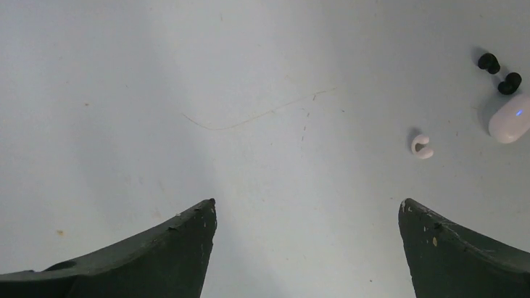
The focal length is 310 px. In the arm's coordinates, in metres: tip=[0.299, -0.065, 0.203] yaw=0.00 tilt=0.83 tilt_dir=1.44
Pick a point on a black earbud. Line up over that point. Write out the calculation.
Black earbud: pixel (509, 85)
Spot straight below the gripper: (284, 175)
Gap right in the picture ~ 0.269 m
Gap up in the picture ~ 0.103 m
Picture right, in the arm's axes = (cos(yaw), sin(yaw)) = (cos(0.00), sin(0.00)) = (1.000, 0.000)
Picture up, in the arm's axes = (-sin(yaw), cos(yaw)) = (0.000, 1.000)
Move = gap right * picture right + gap up * picture up = 0.269 * (1.000, 0.000) + 0.103 * (0.000, 1.000) = (0.269, 0.103) m
New position = tip + move = (0.299, -0.065) + (0.269, 0.103) = (0.568, 0.038) m
Length of the move = sqrt(0.269**2 + 0.103**2) = 0.288 m
Already lined up (within 0.02 m)? 0.288 >= 0.02, so no
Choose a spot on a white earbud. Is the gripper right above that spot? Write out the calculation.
White earbud: pixel (423, 154)
Spot straight below the gripper: (284, 175)
Gap right in the picture ~ 0.162 m
Gap up in the picture ~ 0.022 m
Picture right, in the arm's axes = (cos(yaw), sin(yaw)) = (cos(0.00), sin(0.00)) = (1.000, 0.000)
Picture up, in the arm's axes = (-sin(yaw), cos(yaw)) = (0.000, 1.000)
Move = gap right * picture right + gap up * picture up = 0.162 * (1.000, 0.000) + 0.022 * (0.000, 1.000) = (0.162, 0.022) m
New position = tip + move = (0.299, -0.065) + (0.162, 0.022) = (0.461, -0.043) m
Length of the move = sqrt(0.162**2 + 0.022**2) = 0.163 m
Lined up (within 0.02 m)? 0.163 >= 0.02, so no
